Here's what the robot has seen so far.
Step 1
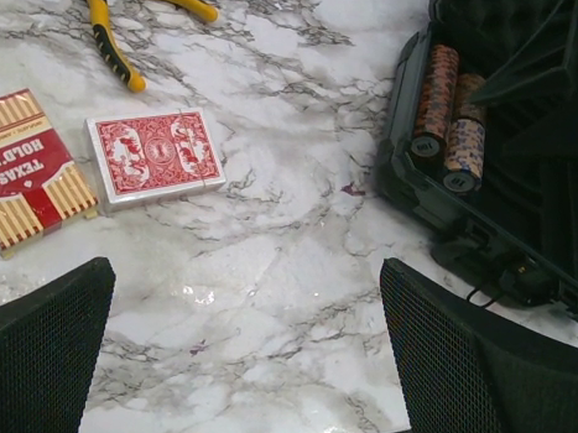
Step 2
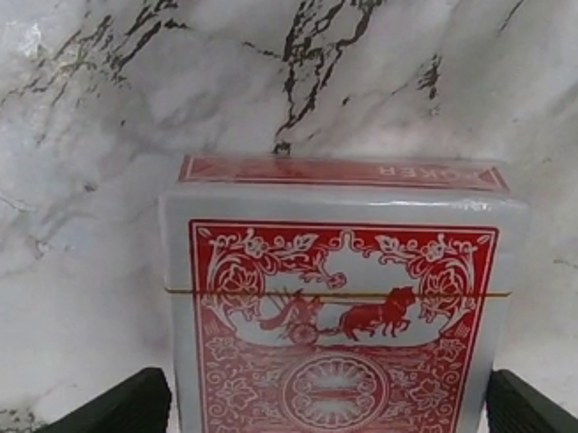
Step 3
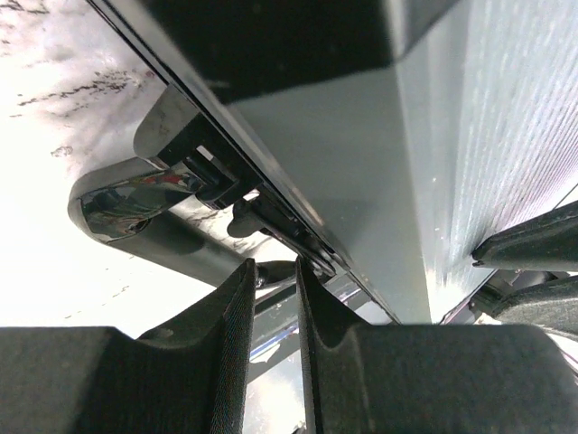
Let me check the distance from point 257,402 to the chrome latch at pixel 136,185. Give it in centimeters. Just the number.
41.2
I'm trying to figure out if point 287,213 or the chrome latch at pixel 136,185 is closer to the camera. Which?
chrome latch at pixel 136,185
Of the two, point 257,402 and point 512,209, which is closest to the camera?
point 512,209
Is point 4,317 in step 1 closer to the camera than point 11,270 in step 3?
yes
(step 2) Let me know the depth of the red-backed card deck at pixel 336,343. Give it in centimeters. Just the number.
13.3
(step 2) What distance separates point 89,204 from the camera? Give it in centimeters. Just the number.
14.1
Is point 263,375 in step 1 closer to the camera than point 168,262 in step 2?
no
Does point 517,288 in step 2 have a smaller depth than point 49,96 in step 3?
no
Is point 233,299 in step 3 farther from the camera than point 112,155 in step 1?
no
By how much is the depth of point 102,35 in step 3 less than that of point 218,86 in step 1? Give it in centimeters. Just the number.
31.2
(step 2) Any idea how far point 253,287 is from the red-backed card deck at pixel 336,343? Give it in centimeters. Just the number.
2.0
